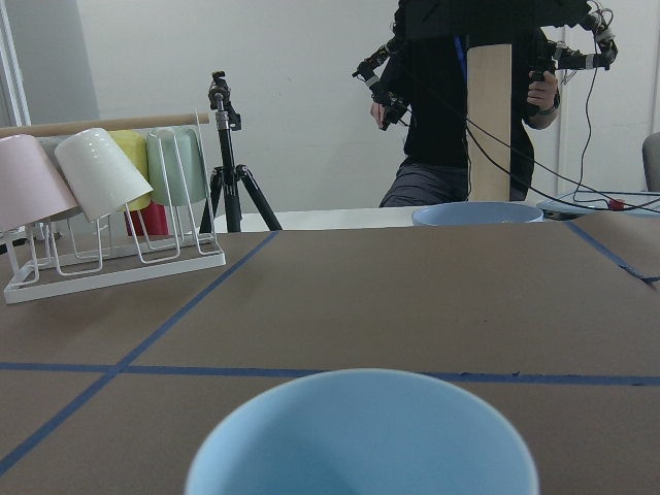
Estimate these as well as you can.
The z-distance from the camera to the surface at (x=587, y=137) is 92.3 inches.
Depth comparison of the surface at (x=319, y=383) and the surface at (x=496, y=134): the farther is the surface at (x=496, y=134).
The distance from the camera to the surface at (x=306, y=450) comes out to 6.0 inches.
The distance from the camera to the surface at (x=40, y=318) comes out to 17.6 inches.
